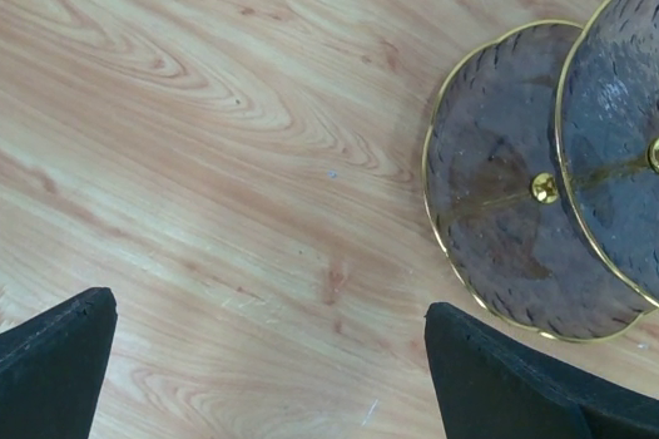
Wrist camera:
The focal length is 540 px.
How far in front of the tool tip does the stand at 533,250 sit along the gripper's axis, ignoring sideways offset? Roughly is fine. ~19 centimeters
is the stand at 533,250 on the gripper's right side Yes
